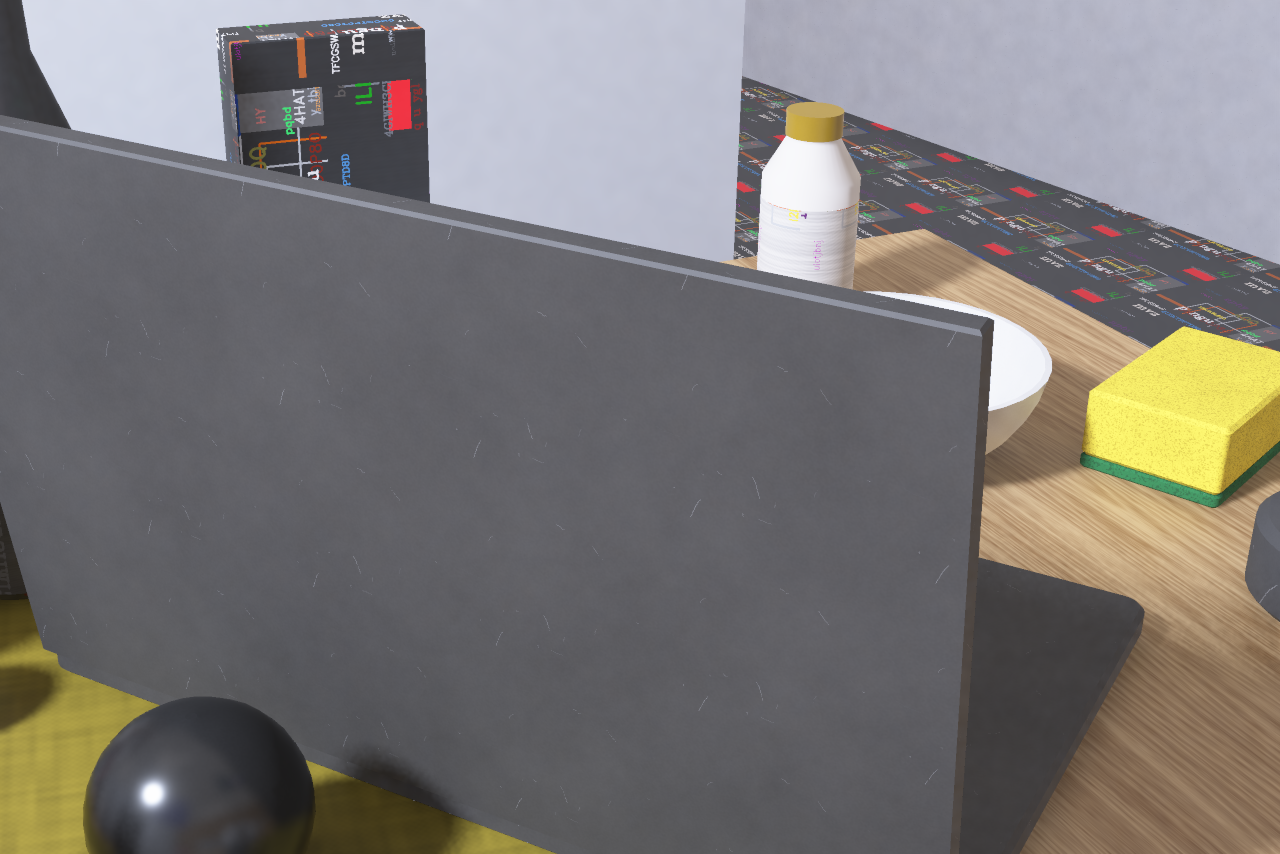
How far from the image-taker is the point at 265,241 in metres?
0.493

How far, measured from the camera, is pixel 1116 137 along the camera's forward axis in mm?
3980

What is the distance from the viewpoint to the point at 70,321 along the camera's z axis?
552 millimetres

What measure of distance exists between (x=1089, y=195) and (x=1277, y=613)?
11.516ft

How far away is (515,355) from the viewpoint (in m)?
0.469

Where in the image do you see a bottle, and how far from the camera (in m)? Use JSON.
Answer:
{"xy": [810, 200], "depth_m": 0.938}

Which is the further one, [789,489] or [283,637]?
[283,637]

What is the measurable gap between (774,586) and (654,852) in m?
0.122

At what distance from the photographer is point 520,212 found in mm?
1280

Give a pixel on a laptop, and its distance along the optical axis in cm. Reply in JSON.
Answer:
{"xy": [527, 513], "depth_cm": 49.7}

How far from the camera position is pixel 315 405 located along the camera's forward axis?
1.697ft

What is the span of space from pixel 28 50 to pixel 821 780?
47.7 cm

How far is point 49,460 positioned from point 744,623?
254 mm

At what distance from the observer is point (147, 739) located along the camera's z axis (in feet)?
1.690

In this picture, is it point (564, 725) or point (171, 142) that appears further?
point (171, 142)

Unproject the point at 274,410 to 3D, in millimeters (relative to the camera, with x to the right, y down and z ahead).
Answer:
(-106, -5, 527)

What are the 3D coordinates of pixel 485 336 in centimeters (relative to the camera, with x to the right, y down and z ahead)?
(-4.0, -2.4, 47.1)

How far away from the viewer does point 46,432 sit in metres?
0.588
